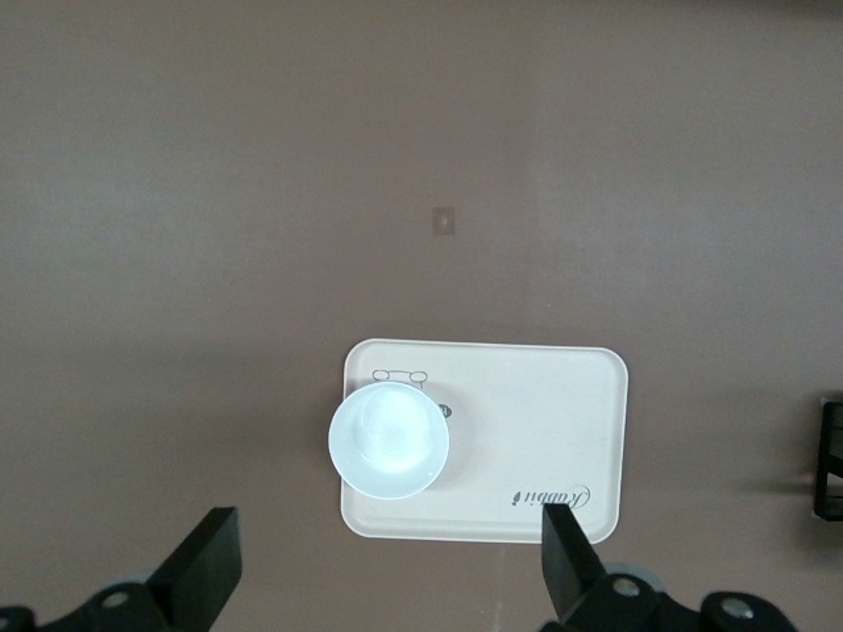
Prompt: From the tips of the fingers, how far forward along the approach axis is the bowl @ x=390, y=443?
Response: around 14.7 inches

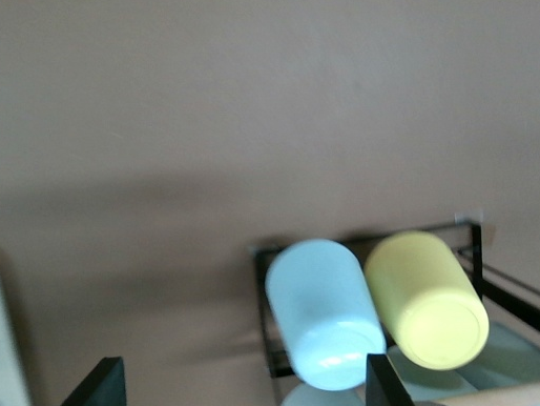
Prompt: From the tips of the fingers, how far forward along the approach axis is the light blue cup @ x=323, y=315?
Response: around 3.3 inches

